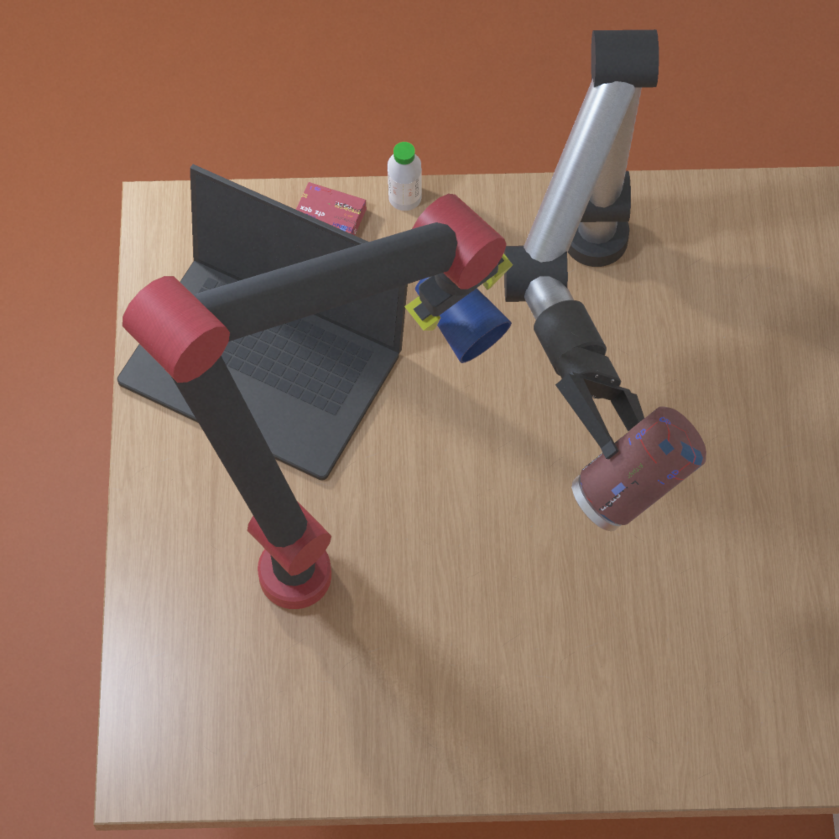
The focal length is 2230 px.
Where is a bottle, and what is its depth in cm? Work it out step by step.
Position in the image: (404, 177)
Edge pixels: (388, 176), (420, 175)
Size in the image = √((420 − 388)² + (176 − 175)²) = 32 px
Physical size ≈ 4.6 cm
Distance = focal length × physical size ÷ size in the image = 2230 × 4.6 ÷ 32 = 320.6 cm
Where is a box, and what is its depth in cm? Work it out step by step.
Position in the image: (333, 207)
Edge pixels: (304, 192), (361, 218)
Size in the image = √((361 − 304)² + (218 − 192)²) = 63 px
Physical size ≈ 9.3 cm
Distance = focal length × physical size ÷ size in the image = 2230 × 9.3 ÷ 63 = 329.2 cm
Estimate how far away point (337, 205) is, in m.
3.178
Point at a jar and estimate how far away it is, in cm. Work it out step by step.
Position in the image: (639, 469)
Edge pixels: (583, 513), (693, 425)
Size in the image = √((693 − 583)² + (513 − 425)²) = 141 px
Physical size ≈ 16.6 cm
Distance = focal length × physical size ÷ size in the image = 2230 × 16.6 ÷ 141 = 262.5 cm
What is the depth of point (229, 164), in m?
4.038
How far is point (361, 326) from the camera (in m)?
3.081
